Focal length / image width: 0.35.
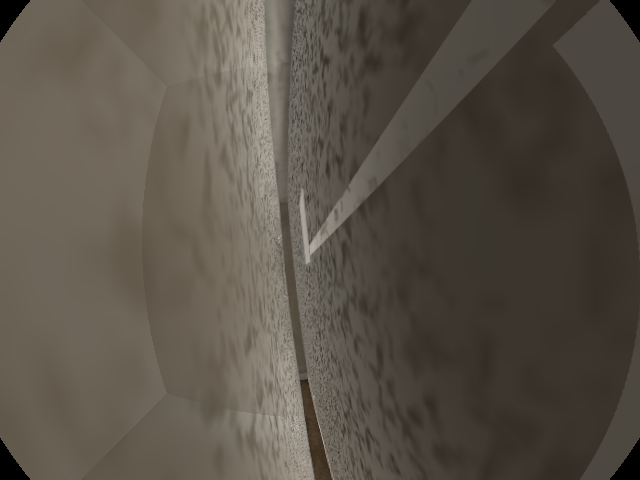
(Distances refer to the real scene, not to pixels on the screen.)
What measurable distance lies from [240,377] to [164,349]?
111 millimetres

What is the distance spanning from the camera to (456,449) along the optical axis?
6.7 centimetres

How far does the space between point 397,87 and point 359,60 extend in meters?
0.077

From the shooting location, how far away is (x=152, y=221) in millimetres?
67

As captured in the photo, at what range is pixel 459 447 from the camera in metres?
0.065

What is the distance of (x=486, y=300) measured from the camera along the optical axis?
0.223 feet

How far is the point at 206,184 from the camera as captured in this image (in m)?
0.131

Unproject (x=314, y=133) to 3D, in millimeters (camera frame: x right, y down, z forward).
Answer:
(-11, -210, 414)

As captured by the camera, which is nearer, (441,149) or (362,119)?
(441,149)

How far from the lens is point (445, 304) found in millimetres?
94

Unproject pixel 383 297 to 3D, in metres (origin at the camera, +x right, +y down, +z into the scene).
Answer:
(0.050, 0.045, 0.170)

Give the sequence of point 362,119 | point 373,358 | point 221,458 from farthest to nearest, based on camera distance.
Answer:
point 373,358, point 362,119, point 221,458

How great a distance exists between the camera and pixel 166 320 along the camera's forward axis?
0.068 metres

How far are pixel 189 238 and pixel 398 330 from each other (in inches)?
5.69

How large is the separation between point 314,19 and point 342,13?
0.213 m

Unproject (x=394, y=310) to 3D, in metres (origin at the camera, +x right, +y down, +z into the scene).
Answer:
(0.053, 0.051, 0.151)

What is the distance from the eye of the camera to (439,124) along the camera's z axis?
83 millimetres

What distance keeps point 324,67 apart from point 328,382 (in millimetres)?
733

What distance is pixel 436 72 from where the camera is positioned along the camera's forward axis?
0.074 metres

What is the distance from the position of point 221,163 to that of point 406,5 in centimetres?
17.7

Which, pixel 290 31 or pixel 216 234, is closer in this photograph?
pixel 216 234

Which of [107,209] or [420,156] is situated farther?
[420,156]

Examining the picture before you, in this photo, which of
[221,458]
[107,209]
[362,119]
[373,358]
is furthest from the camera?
[373,358]
